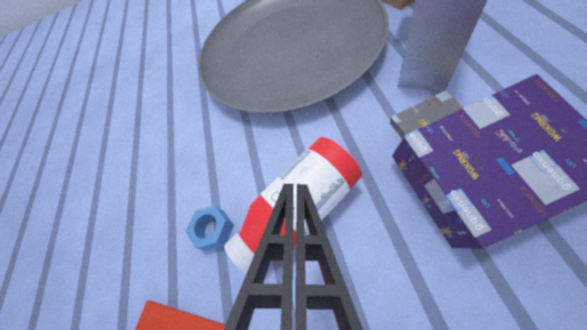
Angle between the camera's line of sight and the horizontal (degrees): 60
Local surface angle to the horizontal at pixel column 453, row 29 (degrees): 90
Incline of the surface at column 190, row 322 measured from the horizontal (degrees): 0
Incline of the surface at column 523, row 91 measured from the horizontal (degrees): 9
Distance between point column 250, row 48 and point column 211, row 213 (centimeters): 22.3
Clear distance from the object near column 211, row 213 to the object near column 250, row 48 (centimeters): 9.8
